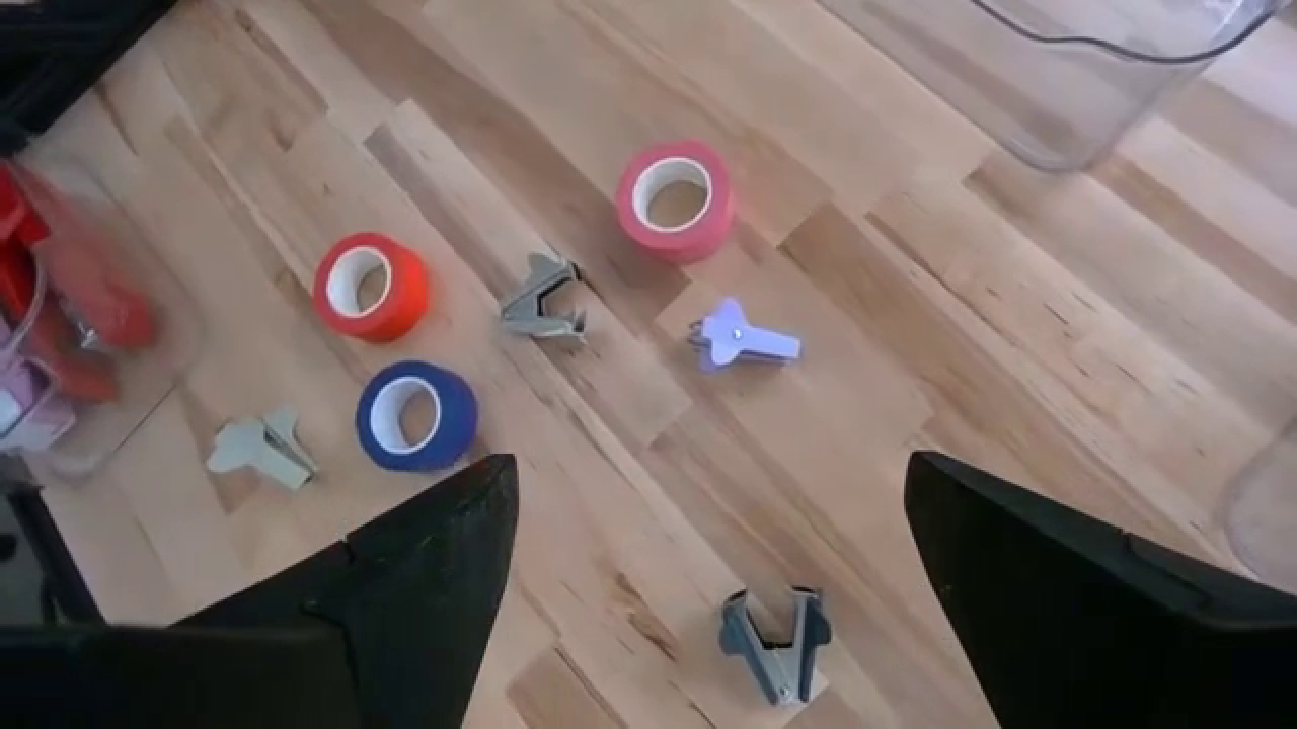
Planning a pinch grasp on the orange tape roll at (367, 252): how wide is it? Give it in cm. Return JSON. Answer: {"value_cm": 6.7}
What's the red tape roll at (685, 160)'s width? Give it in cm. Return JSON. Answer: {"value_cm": 6.2}
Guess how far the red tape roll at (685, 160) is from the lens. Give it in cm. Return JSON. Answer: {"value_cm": 35.5}
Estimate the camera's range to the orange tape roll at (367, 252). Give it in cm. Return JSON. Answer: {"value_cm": 39.0}
